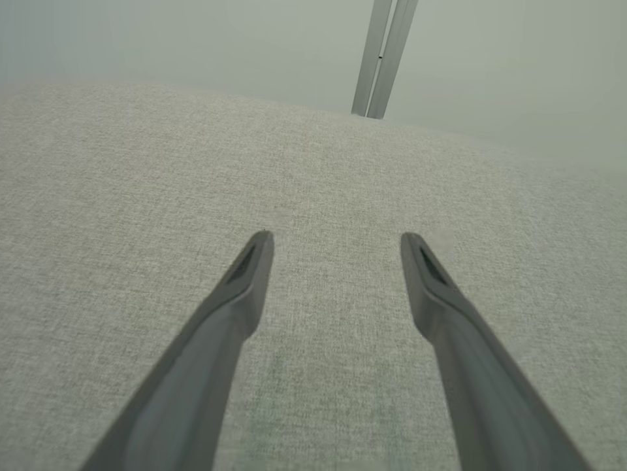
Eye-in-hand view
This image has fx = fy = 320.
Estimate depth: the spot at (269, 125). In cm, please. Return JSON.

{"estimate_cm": 30.7}

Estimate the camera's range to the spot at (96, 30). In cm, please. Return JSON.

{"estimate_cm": 60.9}

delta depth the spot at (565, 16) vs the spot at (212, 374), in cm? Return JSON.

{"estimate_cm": 47.4}

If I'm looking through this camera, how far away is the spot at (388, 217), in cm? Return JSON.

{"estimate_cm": 22.5}

